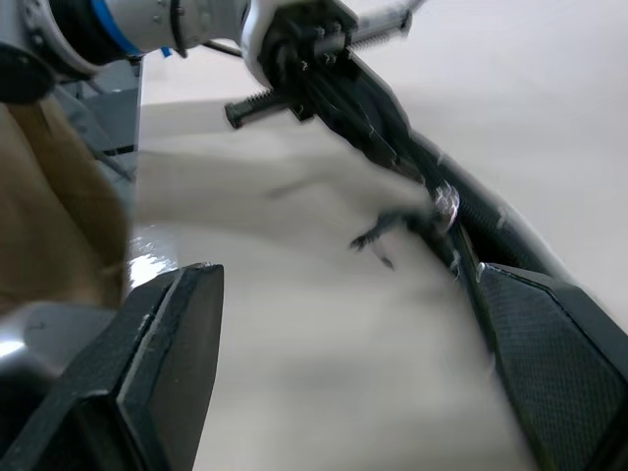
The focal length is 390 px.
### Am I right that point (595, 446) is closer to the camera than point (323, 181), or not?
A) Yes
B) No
A

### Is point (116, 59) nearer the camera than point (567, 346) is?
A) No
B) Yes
A

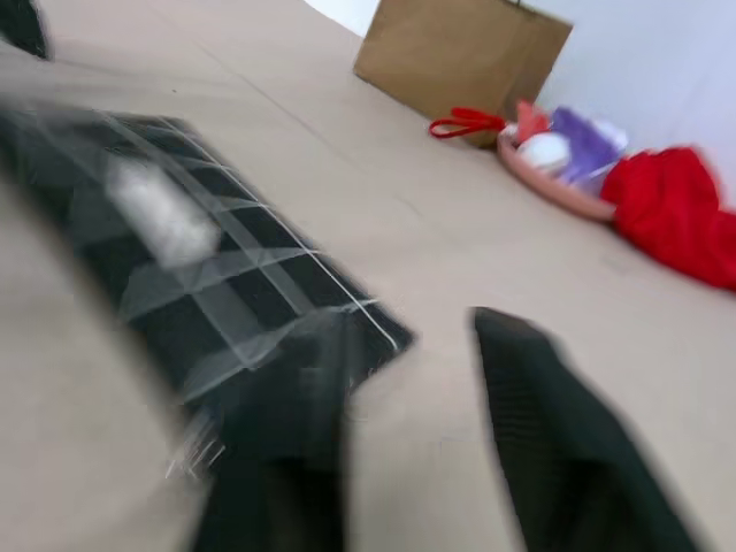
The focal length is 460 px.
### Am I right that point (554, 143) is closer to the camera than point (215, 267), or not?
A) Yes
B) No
B

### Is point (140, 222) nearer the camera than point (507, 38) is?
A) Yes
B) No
A

